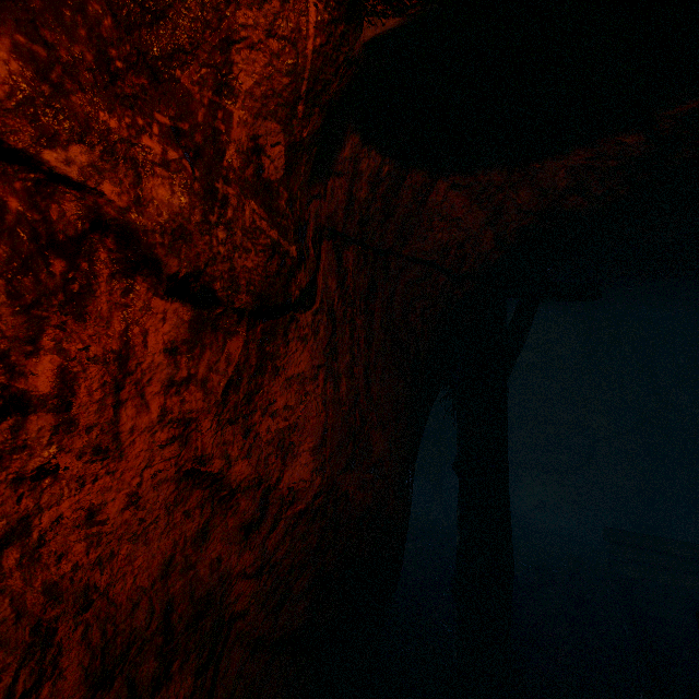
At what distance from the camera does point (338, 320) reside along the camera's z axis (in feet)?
6.54

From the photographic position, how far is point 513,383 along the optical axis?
8.05m

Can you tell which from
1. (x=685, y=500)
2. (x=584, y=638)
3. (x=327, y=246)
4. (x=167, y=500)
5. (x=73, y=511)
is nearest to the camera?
(x=73, y=511)

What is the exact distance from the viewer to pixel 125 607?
1.05m

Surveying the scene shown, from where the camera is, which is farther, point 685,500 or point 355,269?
point 685,500

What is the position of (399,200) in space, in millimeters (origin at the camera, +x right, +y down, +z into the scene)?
(332, -995, 2332)

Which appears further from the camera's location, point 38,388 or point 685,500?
point 685,500

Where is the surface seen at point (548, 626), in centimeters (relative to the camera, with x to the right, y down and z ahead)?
(254, 352, 445)

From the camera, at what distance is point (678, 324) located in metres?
6.90

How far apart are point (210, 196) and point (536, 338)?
26.7 feet

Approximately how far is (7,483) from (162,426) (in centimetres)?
36

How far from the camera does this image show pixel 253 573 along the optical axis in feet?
5.14

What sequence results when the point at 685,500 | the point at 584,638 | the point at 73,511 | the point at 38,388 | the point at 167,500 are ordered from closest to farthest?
the point at 38,388, the point at 73,511, the point at 167,500, the point at 584,638, the point at 685,500

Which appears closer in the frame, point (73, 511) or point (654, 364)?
point (73, 511)

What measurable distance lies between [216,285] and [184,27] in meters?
0.73

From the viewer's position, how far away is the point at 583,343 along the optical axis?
7.16m

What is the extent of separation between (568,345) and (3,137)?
28.3 feet

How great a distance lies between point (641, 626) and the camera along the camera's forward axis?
13.6 feet

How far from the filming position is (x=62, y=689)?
34.8 inches

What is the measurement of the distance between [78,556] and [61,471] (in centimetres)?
25

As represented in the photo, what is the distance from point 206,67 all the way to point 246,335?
2.77 feet

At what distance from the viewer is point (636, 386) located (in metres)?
7.01

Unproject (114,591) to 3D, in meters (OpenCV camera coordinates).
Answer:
(-0.69, 0.71, 1.02)
